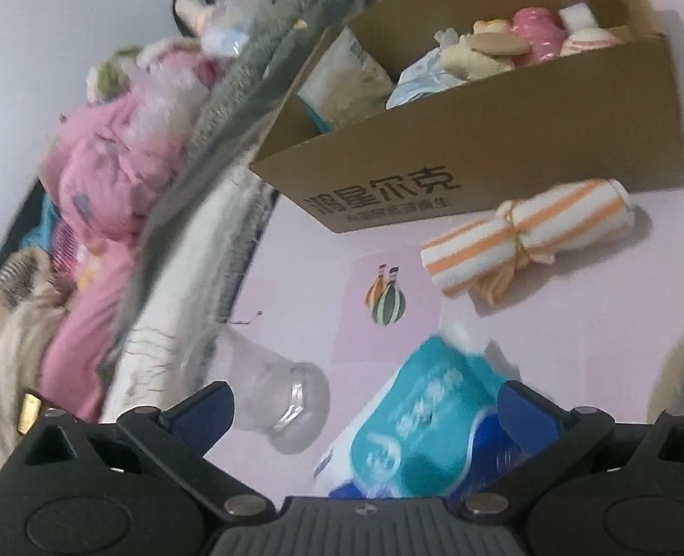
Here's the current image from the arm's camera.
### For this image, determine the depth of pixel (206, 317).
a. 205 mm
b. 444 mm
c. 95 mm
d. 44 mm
b.

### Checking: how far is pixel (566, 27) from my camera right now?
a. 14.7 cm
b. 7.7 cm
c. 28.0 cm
c.

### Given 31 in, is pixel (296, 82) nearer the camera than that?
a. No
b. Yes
b.

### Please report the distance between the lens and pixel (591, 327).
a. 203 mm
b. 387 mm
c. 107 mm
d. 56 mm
a.

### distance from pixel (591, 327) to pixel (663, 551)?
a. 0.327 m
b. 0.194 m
b.

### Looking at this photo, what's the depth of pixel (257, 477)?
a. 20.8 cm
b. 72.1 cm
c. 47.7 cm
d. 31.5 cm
d.

